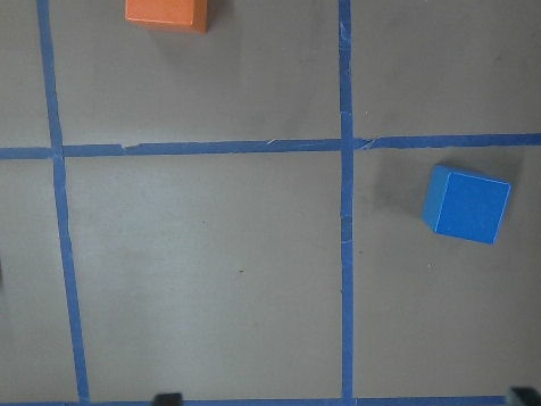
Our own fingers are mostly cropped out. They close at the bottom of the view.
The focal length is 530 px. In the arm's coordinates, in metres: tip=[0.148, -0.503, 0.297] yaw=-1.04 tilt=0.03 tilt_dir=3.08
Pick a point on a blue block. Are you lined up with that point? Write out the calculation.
Blue block: pixel (465, 203)
Where the gripper would land: (322, 232)
Error right in the image ≈ 0.108 m
Error up in the image ≈ 0.028 m
Image right, in the arm's axes = (cos(yaw), sin(yaw)) = (cos(-1.04), sin(-1.04)) = (0.506, -0.862)
Image up, in the arm's axes = (-sin(yaw), cos(yaw)) = (0.862, 0.506)
Move = error right · image right + error up · image up = 0.108 · (0.506, -0.862) + 0.028 · (0.862, 0.506) = (0.079, -0.079) m
New position = tip + move = (0.148, -0.503) + (0.079, -0.079) = (0.227, -0.582) m
Length of the move = √(0.079² + (-0.079)²) = 0.112 m
Lined up (within 0.02 m)? 0.112 ≥ 0.02, so no
